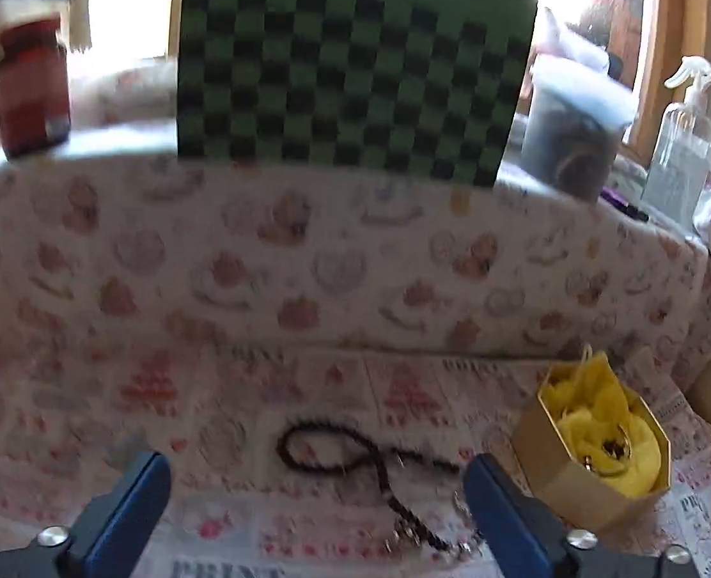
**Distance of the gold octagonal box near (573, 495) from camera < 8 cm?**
No.

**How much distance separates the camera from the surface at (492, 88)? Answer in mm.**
179 mm.

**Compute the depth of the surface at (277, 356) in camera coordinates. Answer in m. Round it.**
0.27 m.

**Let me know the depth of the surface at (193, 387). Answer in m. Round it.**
0.23 m.

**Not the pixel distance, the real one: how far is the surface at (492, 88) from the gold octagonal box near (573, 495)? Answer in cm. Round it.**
23 cm.

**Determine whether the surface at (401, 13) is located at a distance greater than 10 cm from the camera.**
Yes.

